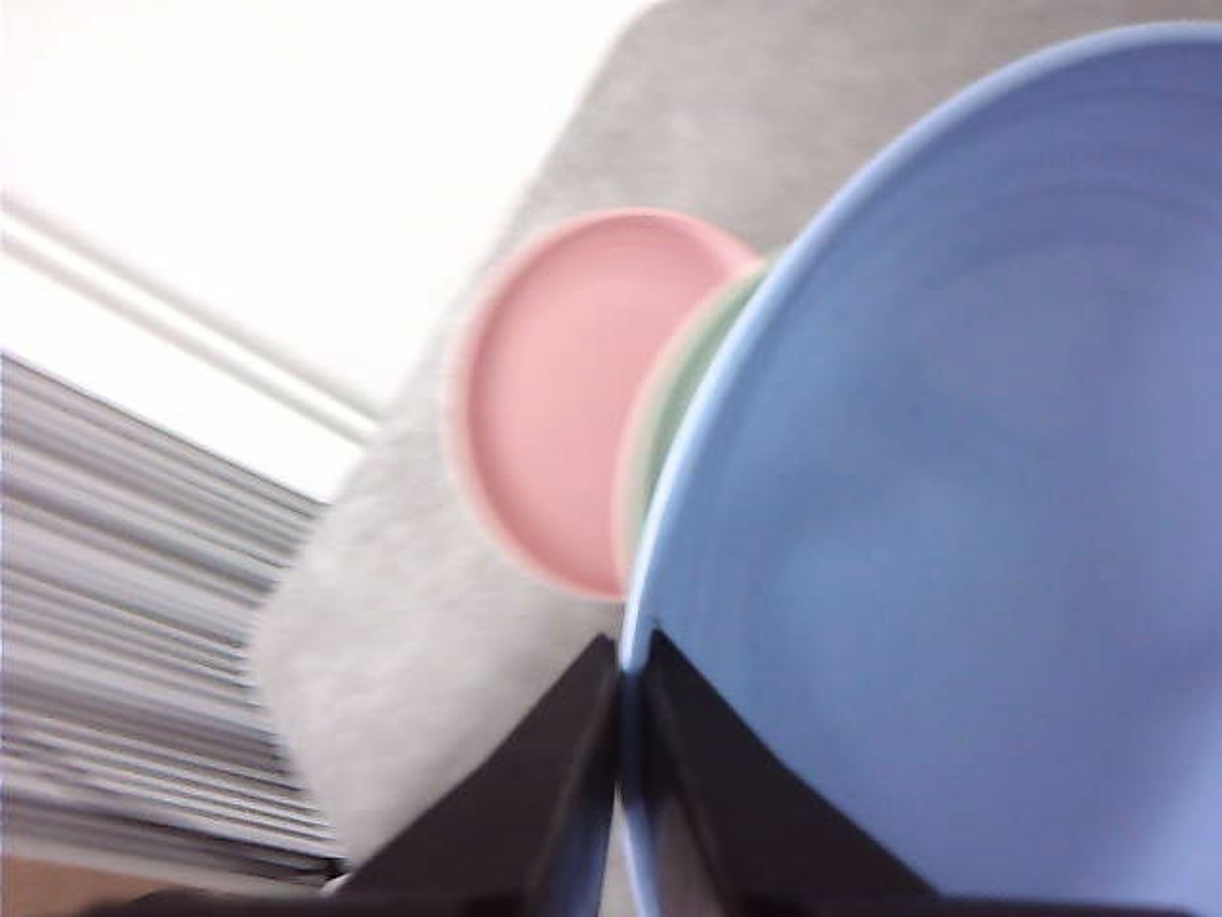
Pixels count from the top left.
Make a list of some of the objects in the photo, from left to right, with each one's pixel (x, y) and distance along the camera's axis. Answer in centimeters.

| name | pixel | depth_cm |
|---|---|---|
| pink plate | [550, 367] | 43.8 |
| green bowl | [659, 407] | 29.2 |

